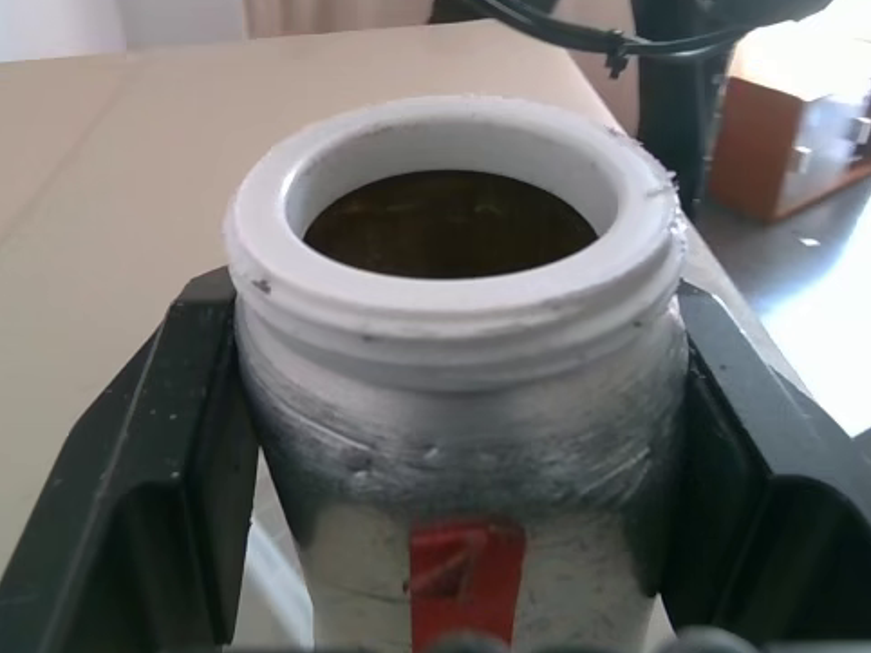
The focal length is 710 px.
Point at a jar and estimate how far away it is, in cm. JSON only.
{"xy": [380, 346], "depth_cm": 5.6}
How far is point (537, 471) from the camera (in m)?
0.06
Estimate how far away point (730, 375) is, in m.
0.07
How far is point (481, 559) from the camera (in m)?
0.06
